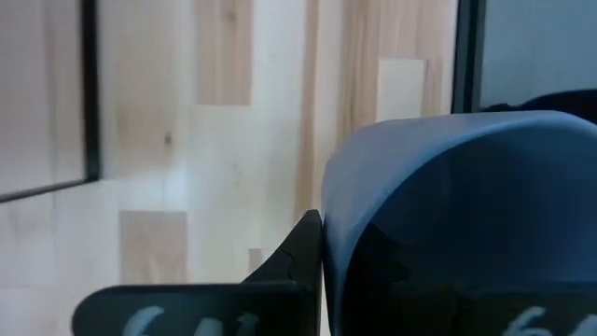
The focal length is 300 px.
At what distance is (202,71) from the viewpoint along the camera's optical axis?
205 millimetres

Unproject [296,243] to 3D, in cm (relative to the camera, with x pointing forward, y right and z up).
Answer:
(7.7, -0.1, -1.8)

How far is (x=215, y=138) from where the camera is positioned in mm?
209

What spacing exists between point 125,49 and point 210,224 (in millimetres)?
132

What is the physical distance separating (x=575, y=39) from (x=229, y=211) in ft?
0.932

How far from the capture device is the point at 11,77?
0.197 m

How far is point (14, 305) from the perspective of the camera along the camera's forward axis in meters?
0.209

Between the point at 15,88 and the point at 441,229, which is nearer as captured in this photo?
the point at 441,229

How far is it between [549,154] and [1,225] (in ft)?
1.014

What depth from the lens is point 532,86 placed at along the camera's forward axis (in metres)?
0.221

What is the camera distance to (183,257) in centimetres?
21.4

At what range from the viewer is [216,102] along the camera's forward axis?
207 millimetres

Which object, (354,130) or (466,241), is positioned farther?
(354,130)

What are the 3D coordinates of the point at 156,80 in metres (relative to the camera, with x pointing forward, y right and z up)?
(0.203, -0.098, 0.061)

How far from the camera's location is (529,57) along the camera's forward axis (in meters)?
0.219

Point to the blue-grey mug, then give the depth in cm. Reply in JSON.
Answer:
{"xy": [466, 215], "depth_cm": 13.9}

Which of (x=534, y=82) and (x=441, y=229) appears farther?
(x=534, y=82)

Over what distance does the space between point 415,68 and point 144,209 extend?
0.215 meters
